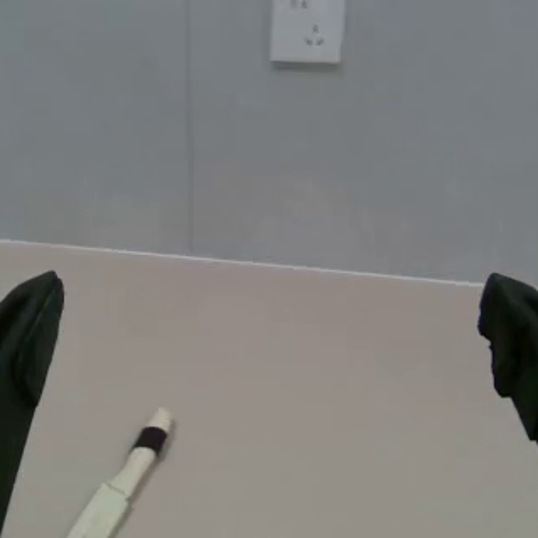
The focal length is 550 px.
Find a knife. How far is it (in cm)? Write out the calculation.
Pixel: (113, 496)
Endpoints: (93, 495), (127, 517)
Apparent span = √((127 − 93)² + (517 − 495)²) = 40 px
Real span ≈ 2.8 cm
Depth = focal length × real span ÷ apparent span = 550 × 2.8 ÷ 40 = 38.5 cm
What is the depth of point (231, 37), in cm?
67.9
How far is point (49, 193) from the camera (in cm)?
84.3
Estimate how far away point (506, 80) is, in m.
0.64
